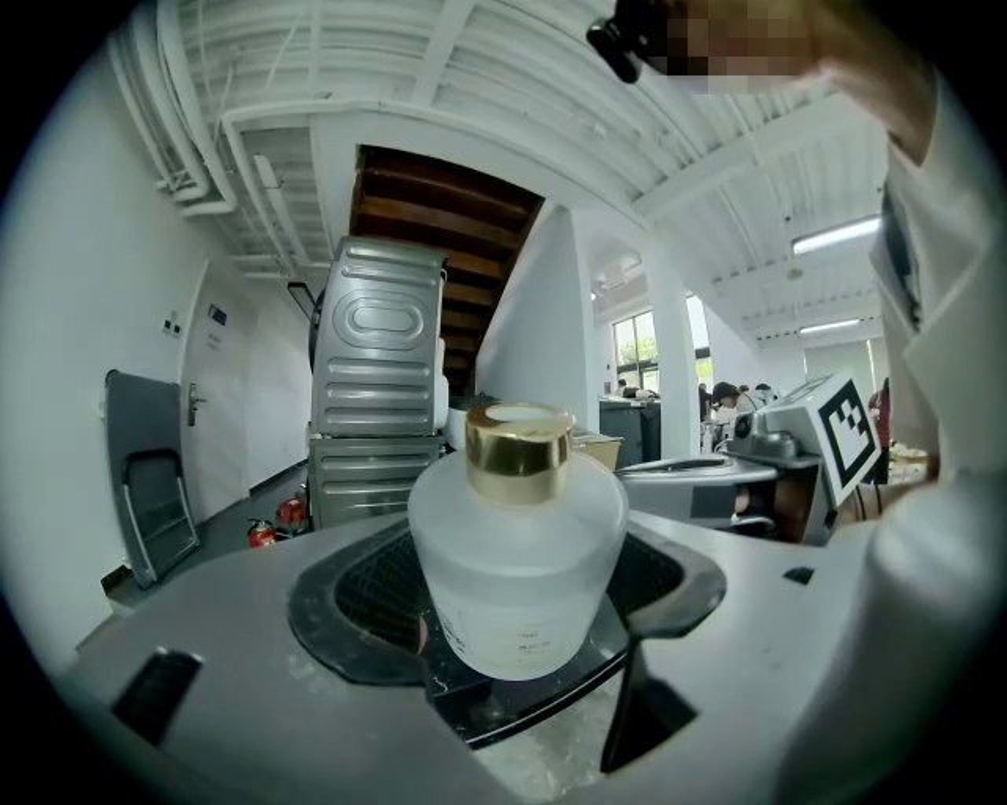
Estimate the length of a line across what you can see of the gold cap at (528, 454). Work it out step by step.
True span ~ 3.1 cm
Opposite edges: (466, 454), (570, 454)
Apparent span = 570 - 466 = 104 px
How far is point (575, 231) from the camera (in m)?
1.319
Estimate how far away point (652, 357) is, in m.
5.551
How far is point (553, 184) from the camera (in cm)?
114.0
